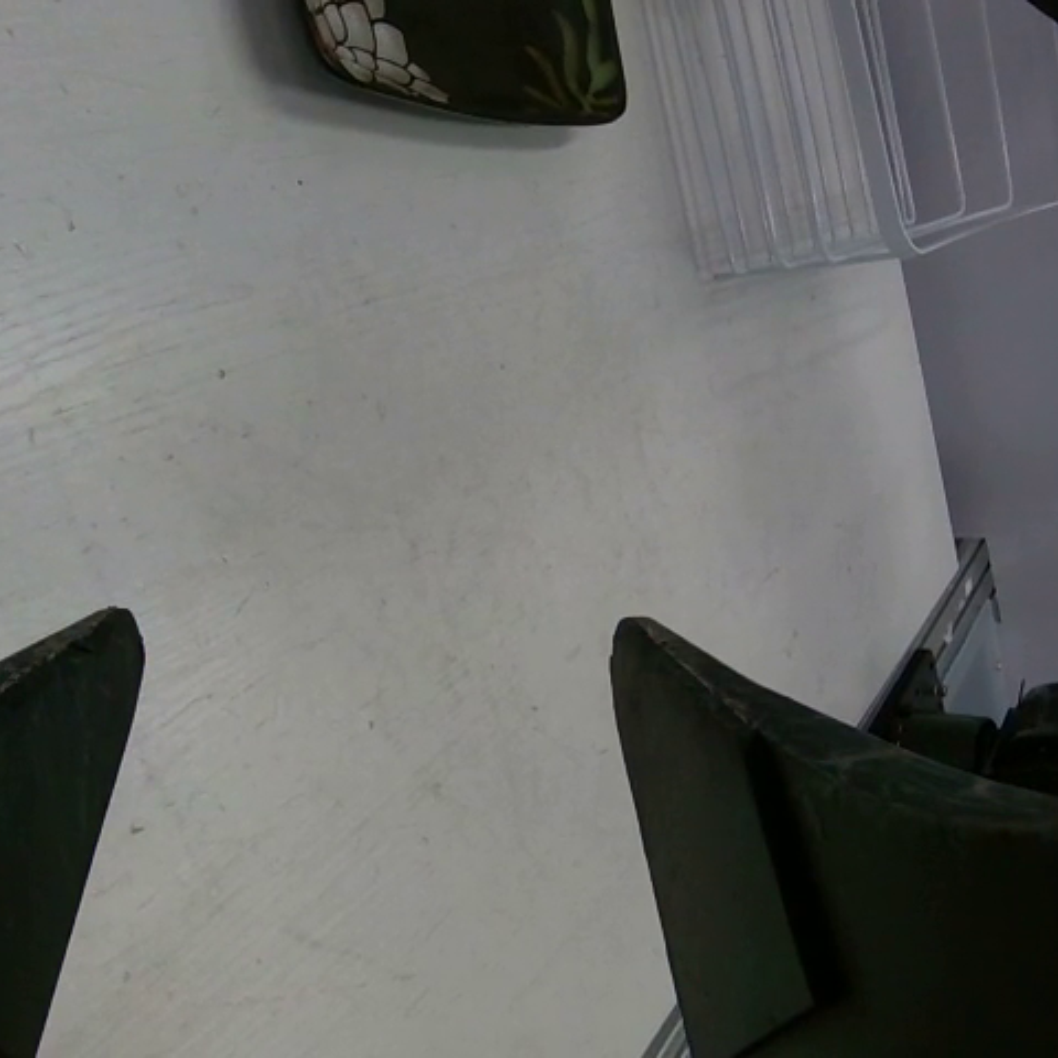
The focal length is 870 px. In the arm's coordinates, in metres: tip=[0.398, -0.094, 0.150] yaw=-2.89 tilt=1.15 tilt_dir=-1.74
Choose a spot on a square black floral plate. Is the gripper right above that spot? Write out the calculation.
Square black floral plate: pixel (503, 60)
Where the gripper would land: (66, 629)
Error right in the picture ~ 0.171 m
Error up in the picture ~ 0.246 m
Picture right, in the arm's axes = (cos(yaw), sin(yaw)) = (cos(-2.89), sin(-2.89)) = (-0.969, -0.249)
Picture up, in the arm's axes = (-sin(yaw), cos(yaw)) = (0.249, -0.969)
Move = error right * picture right + error up * picture up = 0.171 * (-0.969, -0.249) + 0.246 * (0.249, -0.969) = (-0.104, -0.281) m
Target = tip + move = (0.398, -0.094) + (-0.104, -0.281) = (0.294, -0.375) m
Length of the move = sqrt((-0.104)**2 + (-0.281)**2) = 0.300 m
Lined up (within 0.02 m)? 0.300 >= 0.02, so no
